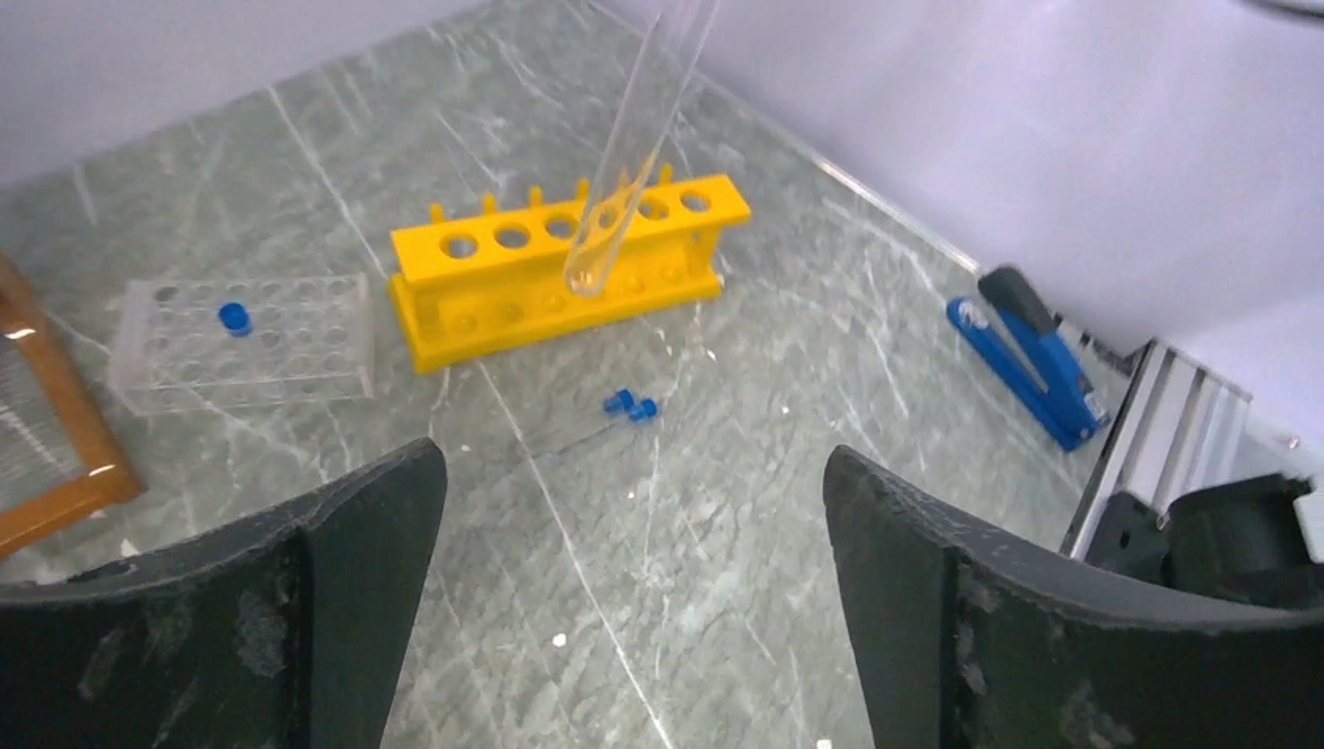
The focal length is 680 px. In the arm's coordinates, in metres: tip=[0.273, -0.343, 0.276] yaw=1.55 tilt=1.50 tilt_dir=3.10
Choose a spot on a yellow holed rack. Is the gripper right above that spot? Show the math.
Yellow holed rack: at (484, 300)
Where the gripper would land: (550, 684)
Gap right in the image ~ -0.071 m
Gap up in the image ~ 0.238 m
Image right, in the arm's axes = (cos(yaw), sin(yaw)) = (cos(1.55), sin(1.55)) = (0.021, 1.000)
Image up, in the arm's axes = (-sin(yaw), cos(yaw)) = (-1.000, 0.021)
Move = gap right * image right + gap up * image up = -0.071 * (0.021, 1.000) + 0.238 * (-1.000, 0.021) = (-0.239, -0.066) m
Target = tip + move = (0.273, -0.343) + (-0.239, -0.066) = (0.034, -0.409) m
Distance to move = sqrt((-0.239)**2 + (-0.066)**2) = 0.248 m
Lined up (within 0.02 m)? 0.248 >= 0.02, so no
